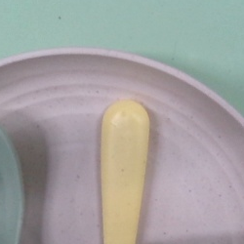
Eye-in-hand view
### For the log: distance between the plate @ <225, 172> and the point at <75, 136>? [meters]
~0.074 m

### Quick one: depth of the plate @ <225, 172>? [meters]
~0.178 m

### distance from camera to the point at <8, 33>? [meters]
~0.189 m

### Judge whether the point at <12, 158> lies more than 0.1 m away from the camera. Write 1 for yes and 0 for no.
1

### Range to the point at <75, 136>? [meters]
~0.184 m

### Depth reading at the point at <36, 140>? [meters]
~0.185 m

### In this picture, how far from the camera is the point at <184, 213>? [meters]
~0.181 m

